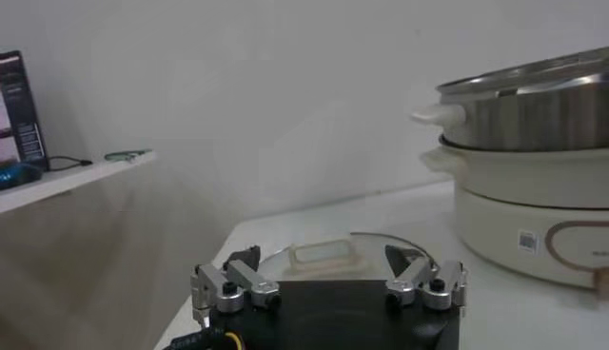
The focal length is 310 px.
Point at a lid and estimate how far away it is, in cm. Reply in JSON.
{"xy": [584, 64], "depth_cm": 25.5}
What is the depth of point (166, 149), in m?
0.751
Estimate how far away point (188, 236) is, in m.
0.802
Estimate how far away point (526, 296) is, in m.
0.322
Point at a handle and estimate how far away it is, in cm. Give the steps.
Position in the image: (447, 116)
Opposite edges: (411, 116), (465, 116)
Size in the image = 465 - 411 = 54 px
True size ~ 6.5 cm
Distance = focal length * true size / size in the image = 310 * 6.5 / 54 = 37.3 cm
